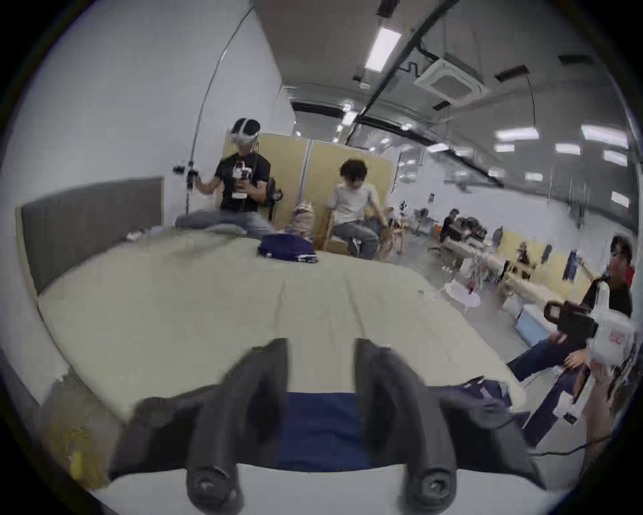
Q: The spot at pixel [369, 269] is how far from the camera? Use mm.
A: 1178mm
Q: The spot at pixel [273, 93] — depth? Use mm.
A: 2752mm
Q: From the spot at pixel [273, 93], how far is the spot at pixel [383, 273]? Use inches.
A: 155.2in
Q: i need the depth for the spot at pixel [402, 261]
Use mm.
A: 3233mm
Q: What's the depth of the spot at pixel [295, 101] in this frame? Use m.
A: 5.402m
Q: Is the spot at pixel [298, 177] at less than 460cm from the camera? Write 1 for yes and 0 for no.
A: 1
